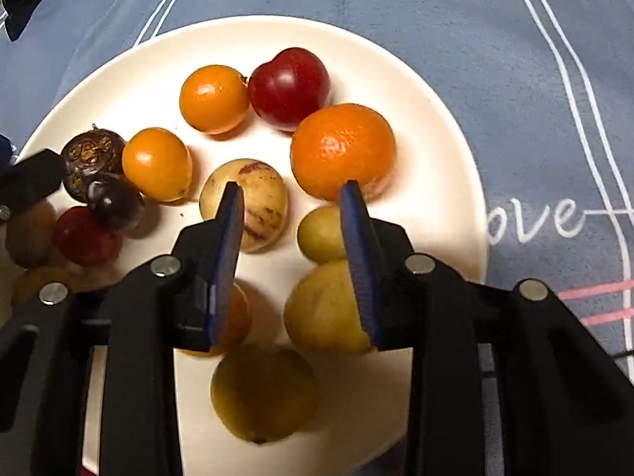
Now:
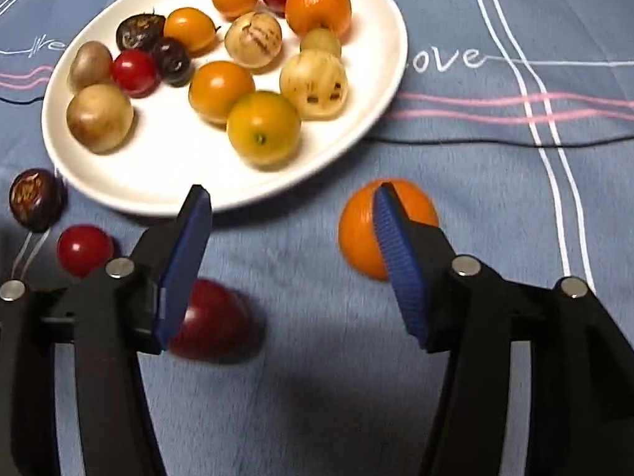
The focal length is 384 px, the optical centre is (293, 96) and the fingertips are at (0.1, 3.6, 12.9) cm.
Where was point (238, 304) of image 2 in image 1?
out of view
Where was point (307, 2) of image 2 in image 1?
[327, 152]
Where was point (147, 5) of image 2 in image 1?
[102, 103]
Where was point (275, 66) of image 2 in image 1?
[276, 247]
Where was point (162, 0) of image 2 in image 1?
[121, 95]
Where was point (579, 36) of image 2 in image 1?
out of view
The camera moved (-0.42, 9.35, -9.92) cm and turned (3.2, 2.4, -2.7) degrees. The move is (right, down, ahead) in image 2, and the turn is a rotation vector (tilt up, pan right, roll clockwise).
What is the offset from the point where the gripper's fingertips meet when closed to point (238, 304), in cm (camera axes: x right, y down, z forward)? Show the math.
Match in image 1: out of view, so can't triangulate
Estimated depth ~ 13.8 cm
Right of the camera ~ -2.2 cm
Down from the camera ~ 8.4 cm
From the fingertips = (right, down, depth) - fingertips = (-2.2, 8.4, 13.8) - (0.1, 3.6, 12.9) = (-2.3, 4.8, 0.9) cm
Between the fingers? no
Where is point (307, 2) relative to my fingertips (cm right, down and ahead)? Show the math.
Match in image 1: (327, 152)
Lens distortion: small
With the camera's turn undone = (327, 152) rotated by (-3.2, -2.4, 2.7) degrees = (308, 175)
Shift in y = 175 - 2 = 173 px
Pixels from centre = 175 - 96 = 79 px
Depth = (focal length * move down - pixels from centre * move ahead) / shift = (384 * 9.35 - 79 * (-9.92)) / 173 = (3590.4 - (-783.68)) / 173 = 4374.08 / 173 = 25.3 cm
Right of the camera = (x - centre x) * depth / focal length = (307 - 293) * 25.3 / 384 = 0.9 cm
Down from the camera = (y - centre y) * depth / focal length = (2 - 96) * 25.3 / 384 = -6.2 cm
From the fingertips = (right, down, depth) - fingertips = (0.9, -6.2, 25.3) - (0.1, 3.6, 12.9) = (0.8, -9.8, 12.4) cm
Between the fingers? no
